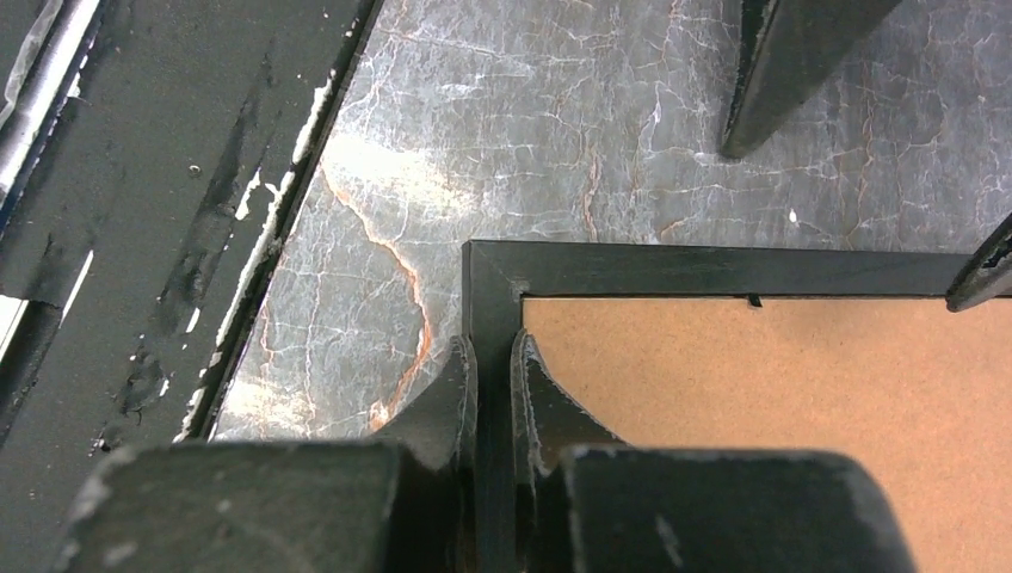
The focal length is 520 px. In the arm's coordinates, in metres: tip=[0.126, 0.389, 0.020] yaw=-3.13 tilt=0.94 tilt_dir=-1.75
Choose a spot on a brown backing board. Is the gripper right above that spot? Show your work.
Brown backing board: at (858, 376)
Spot straight below the gripper: (486, 342)
Error right in the image ≈ 0.134 m
Error up in the image ≈ -0.014 m
Image right, in the arm's axes = (cos(yaw), sin(yaw)) = (cos(-3.13), sin(-3.13)) = (-1.000, -0.012)
Image up, in the arm's axes = (-sin(yaw), cos(yaw)) = (0.012, -1.000)
Move = error right × image right + error up × image up = 0.134 × (-1.000, -0.012) + (-0.014) × (0.012, -1.000) = (-0.134, 0.012) m
Goal = tip + move = (0.126, 0.389) + (-0.134, 0.012) = (-0.008, 0.401) m
Length of the move = √((-0.134)² + 0.012²) = 0.135 m
Lined up (within 0.02 m)? 0.135 ≥ 0.02, so no
